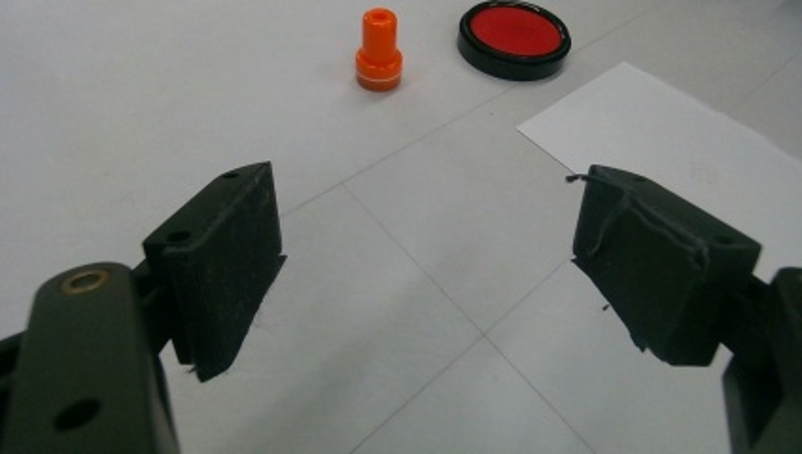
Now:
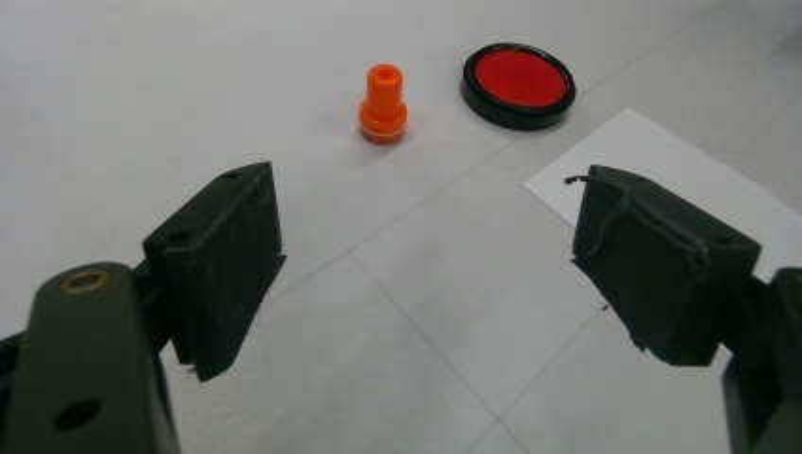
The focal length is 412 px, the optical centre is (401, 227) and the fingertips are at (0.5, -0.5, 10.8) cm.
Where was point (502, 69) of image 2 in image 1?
[498, 23]
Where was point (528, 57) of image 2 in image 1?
[524, 13]
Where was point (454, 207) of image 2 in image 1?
[448, 146]
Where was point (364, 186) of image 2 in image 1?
[359, 127]
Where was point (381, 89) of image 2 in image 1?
[376, 31]
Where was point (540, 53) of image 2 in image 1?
[536, 10]
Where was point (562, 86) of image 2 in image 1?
[558, 38]
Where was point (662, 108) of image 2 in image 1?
[660, 63]
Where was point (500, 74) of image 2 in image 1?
[496, 28]
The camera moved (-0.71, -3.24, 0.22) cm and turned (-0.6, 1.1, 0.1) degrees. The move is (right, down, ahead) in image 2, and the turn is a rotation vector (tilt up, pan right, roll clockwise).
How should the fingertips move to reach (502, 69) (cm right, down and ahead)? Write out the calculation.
Match in image 1: (498, 23)
Lens distortion: small
Corrected for the turn = (498, 23) rotated by (0.6, -1.1, -0.1) degrees = (490, 18)
Shift in y = 18 - 69 = -51 px
Pixels from centre = 18 - 227 = -209 px
Depth = (focal length · move down - pixels from centre · move ahead) / shift = (412 · (-3.24) - (-209) · 0.22) / (-51) = (-1334.88 - (-45.98)) / (-51) = -1288.9 / (-51) = 25.3 cm
Right of the camera = (x - centre x) · depth / focal length = (502 - 401) · 25.3 / 412 = 6.2 cm
Down from the camera = (y - centre y) · depth / focal length = (69 - 227) · 25.3 / 412 = -9.7 cm
Offset = (right, down, depth) - fingertips = (6.2, -9.7, 25.3) - (0.5, -0.5, 10.8) = (5.7, -9.2, 14.5) cm
Would the fingertips close on that exact spot? no
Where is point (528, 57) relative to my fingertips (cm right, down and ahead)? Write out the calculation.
Match in image 1: (524, 13)
Lens distortion: small
Corrected for the turn = (524, 13) rotated by (0.6, -1.1, -0.1) degrees = (516, 8)
Shift in y = 8 - 57 = -49 px
Pixels from centre = 8 - 227 = -219 px
Depth = (focal length · move down - pixels from centre · move ahead) / shift = (412 · (-3.24) - (-219) · 0.22) / (-49) = (-1334.88 - (-48.18)) / (-49) = -1286.7 / (-49) = 26.3 cm
Right of the camera = (x - centre x) · depth / focal length = (528 - 401) · 26.3 / 412 = 8.1 cm
Down from the camera = (y - centre y) · depth / focal length = (57 - 227) · 26.3 / 412 = -10.9 cm
Offset = (right, down, depth) - fingertips = (8.1, -10.9, 26.3) - (0.5, -0.5, 10.8) = (7.6, -10.4, 15.5) cm
Would the fingertips close on that exact spot? no
